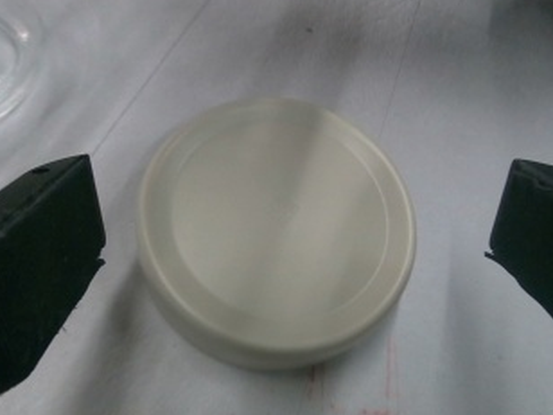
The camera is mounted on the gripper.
what is distance of the cream jar lid @ (x=277, y=229) to the camera
In centimeters, please. Round it.
approximately 11 cm
How far is the spot at pixel (x=155, y=150) from where the picture was taken? In centimeters, please. Round it.
approximately 14 cm
Which is closest to the camera between the spot at pixel (x=280, y=385) and the spot at pixel (x=471, y=169)?
the spot at pixel (x=280, y=385)
Could you estimate how far the spot at pixel (x=291, y=158) is from the camera? In centimeters, please. Round it.
approximately 12 cm
What's the camera depth reading for the spot at pixel (x=122, y=396)? In centimeters, please. Round it.
approximately 10 cm
please estimate depth for the spot at pixel (x=288, y=49)
In centimeters, please. Round it.
approximately 17 cm
How far away does the spot at pixel (x=31, y=211) sit from the point where this was shot? In centimeters, please. Round it.
approximately 6 cm
